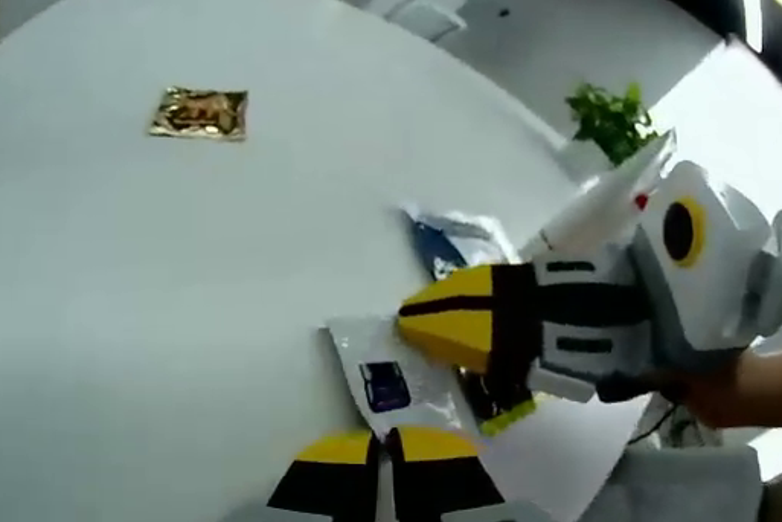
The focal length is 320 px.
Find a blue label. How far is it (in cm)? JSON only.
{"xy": [384, 385], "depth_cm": 13.9}
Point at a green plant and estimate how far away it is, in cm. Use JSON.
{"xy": [610, 122], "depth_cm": 64.3}
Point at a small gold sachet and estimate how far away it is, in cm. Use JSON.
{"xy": [200, 115], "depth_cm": 16.9}
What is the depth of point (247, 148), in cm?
17.4
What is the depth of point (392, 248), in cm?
19.3
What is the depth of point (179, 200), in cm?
13.4
